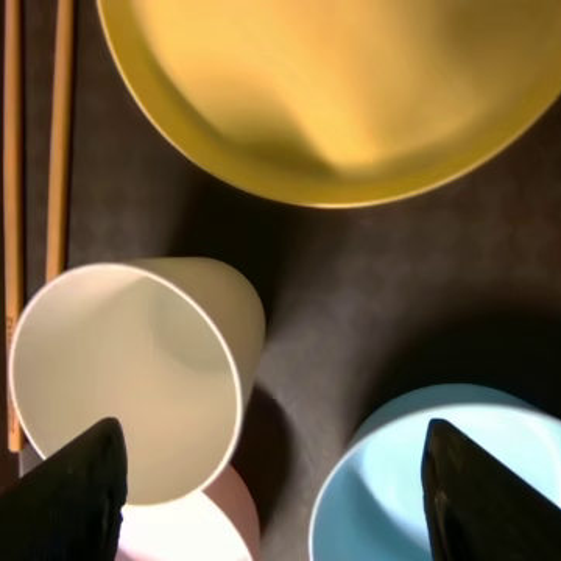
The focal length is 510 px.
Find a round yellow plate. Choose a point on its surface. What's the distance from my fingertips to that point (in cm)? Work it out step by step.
Where the fingertips would meet: pixel (267, 463), depth ≈ 9.5 cm
Round yellow plate: pixel (337, 102), depth ≈ 20.2 cm
Forward = object depth − fingertip depth = 20.2 − 9.5 = 10.7 cm
Right of the fingertips ≈ 2.8 cm
Down from the fingertips ≈ -10.5 cm
Distance = √(forward² + right² + down²) = √(10.7² + 2.8² + (-10.5)²) = 15.3 cm
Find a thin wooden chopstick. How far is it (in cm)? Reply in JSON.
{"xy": [11, 49], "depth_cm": 22.5}
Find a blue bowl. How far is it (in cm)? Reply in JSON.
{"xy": [368, 521], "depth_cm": 22.3}
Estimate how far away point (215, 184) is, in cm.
22.0
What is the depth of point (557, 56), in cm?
17.8
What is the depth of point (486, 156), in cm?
18.0
